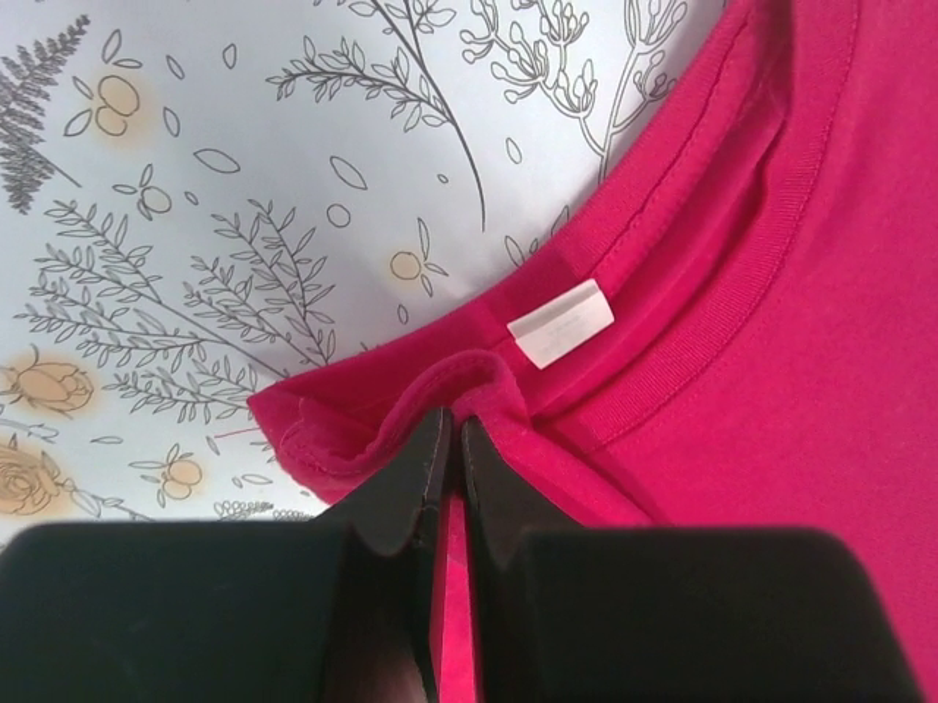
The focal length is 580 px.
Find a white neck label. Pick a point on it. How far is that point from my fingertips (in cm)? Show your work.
Where the fingertips would meet: at (452, 426), depth ≈ 14.9 cm
White neck label: at (557, 322), depth ≈ 14.9 cm
Ahead = object depth - fingertip depth = 14.9 - 14.9 = 0.0 cm
Right of the fingertips ≈ 2.7 cm
Down from the fingertips ≈ -2.7 cm
Distance = sqrt(ahead^2 + right^2 + down^2) = sqrt(0.0^2 + 2.7^2 + (-2.7)^2) = 3.8 cm
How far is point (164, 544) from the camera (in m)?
0.03
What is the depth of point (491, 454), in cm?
11.0
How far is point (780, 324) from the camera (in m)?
0.18
